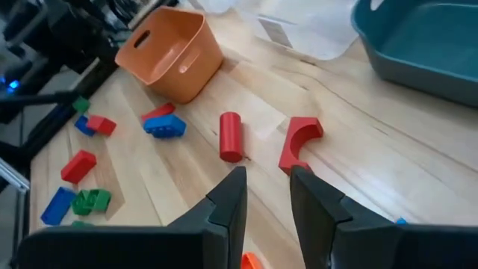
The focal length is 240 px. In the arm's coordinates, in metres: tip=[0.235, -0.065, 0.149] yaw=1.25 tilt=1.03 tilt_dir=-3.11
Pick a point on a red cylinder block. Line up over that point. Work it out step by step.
Red cylinder block: pixel (231, 153)
Where the gripper would land: (334, 235)
Offset right in the image ≈ -0.098 m
Offset up in the image ≈ 0.099 m
Image right, in the arm's axes = (cos(yaw), sin(yaw)) = (cos(1.25), sin(1.25)) = (0.315, 0.949)
Image up, in the arm's axes = (-sin(yaw), cos(yaw)) = (-0.949, 0.315)
Move = offset right × image right + offset up × image up = -0.098 × (0.315, 0.949) + 0.099 × (-0.949, 0.315) = (-0.125, -0.062) m
Goal = tip + move = (0.235, -0.065) + (-0.125, -0.062) = (0.110, -0.127) m
Distance to move = √((-0.125)² + (-0.062)²) = 0.140 m
Lined up before the move (within 0.02 m)? 0.140 ≥ 0.02, so no
